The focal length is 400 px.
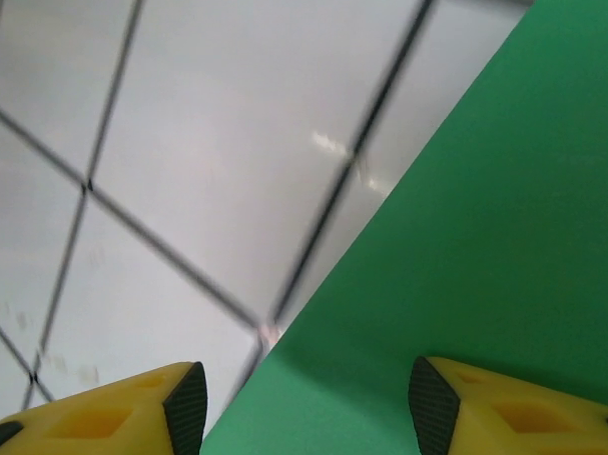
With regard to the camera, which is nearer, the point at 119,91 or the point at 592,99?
the point at 592,99

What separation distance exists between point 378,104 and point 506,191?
3.7 cm

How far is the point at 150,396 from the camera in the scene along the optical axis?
72mm

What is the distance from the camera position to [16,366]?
192mm

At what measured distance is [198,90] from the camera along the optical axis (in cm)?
12.6

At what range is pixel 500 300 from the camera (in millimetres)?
81

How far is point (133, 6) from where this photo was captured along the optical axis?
14.0cm

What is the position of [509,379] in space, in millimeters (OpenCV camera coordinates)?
(40, 30, 76)

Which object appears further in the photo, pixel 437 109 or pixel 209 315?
pixel 209 315

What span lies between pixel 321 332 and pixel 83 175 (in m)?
0.12

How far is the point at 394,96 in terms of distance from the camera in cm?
9.5

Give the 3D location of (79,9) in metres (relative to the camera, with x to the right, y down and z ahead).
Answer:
(-0.089, -0.086, 0.156)

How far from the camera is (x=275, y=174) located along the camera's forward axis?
0.368 feet

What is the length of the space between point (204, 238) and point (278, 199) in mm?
31

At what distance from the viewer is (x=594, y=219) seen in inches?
2.87

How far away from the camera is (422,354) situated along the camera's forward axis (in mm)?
89

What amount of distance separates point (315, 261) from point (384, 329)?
2.6 cm

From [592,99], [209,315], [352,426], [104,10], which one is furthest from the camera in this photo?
[104,10]

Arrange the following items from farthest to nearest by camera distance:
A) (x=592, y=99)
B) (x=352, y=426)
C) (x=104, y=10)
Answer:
(x=104, y=10), (x=352, y=426), (x=592, y=99)

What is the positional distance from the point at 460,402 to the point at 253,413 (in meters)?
0.07

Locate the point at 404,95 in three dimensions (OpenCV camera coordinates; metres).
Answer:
(0.024, -0.031, 0.094)

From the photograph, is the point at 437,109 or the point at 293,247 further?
the point at 293,247

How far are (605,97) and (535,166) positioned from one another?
1.6 cm
